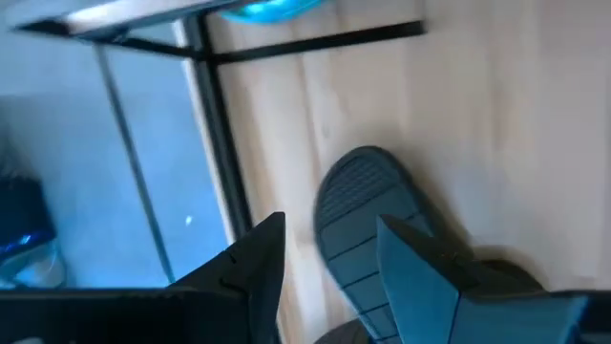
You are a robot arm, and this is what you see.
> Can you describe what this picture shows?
A gripper's two dark fingers reach toward dark footwear with a ribbed surface on a pale wood-look floor, beside a black metal frame with a bluish area to its left.
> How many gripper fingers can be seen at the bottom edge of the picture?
Two gripper fingers.
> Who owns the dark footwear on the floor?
The photo can't tell us who owns it.
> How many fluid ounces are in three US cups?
Three US cups equal 24 US fluid ounces.
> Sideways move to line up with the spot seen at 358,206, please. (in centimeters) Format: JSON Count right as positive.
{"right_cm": 3.2}
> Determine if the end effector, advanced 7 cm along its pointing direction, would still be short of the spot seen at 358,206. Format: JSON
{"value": true}
